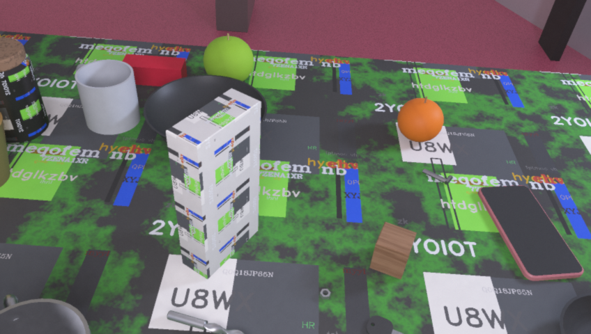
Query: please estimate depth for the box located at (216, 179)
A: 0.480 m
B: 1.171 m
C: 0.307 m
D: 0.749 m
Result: A: 0.480 m
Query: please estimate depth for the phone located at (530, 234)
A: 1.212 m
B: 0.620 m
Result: B: 0.620 m
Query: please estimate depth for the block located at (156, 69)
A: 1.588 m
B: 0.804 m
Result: B: 0.804 m
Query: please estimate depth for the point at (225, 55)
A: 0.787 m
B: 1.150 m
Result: A: 0.787 m
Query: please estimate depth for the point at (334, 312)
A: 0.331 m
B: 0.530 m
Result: B: 0.530 m
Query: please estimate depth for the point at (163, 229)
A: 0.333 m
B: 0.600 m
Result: B: 0.600 m
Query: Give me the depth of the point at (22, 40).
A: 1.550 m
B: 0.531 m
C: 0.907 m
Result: C: 0.907 m
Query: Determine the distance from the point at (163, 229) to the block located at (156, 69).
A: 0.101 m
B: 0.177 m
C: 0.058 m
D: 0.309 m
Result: D: 0.309 m
